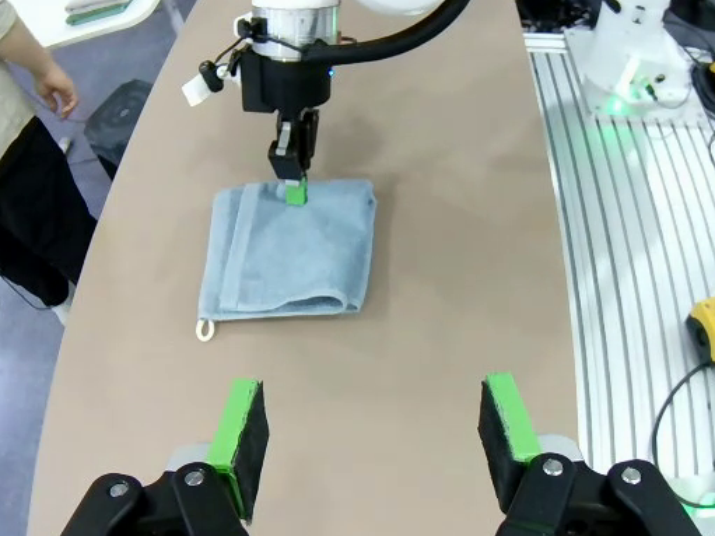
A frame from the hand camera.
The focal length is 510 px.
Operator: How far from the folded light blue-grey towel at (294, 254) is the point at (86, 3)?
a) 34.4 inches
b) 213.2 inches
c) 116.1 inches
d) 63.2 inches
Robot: a)
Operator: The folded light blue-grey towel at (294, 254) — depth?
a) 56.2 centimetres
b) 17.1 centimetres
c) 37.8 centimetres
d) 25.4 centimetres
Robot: a)
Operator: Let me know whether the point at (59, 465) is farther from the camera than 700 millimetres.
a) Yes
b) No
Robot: b)
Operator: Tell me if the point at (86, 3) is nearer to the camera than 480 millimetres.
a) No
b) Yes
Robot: a)
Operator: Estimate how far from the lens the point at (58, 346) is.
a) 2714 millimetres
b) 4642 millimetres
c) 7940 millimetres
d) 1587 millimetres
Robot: d)
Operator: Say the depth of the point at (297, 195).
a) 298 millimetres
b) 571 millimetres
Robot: b)
